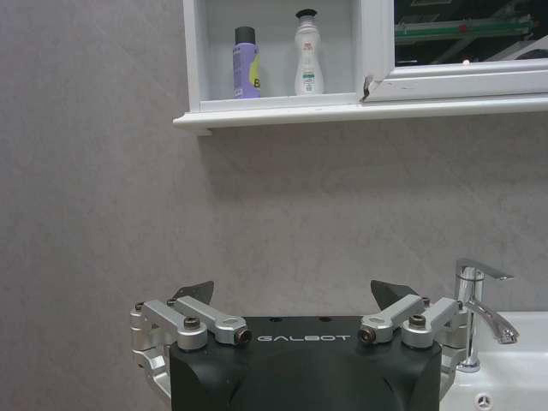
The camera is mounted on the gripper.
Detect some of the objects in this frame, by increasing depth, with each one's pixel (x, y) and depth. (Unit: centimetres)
- silver faucet: [470, 275], 54.4 cm
- purple spray bottle: [246, 56], 55.4 cm
- white sink: [510, 378], 56.1 cm
- white pump bottle: [309, 80], 56.2 cm

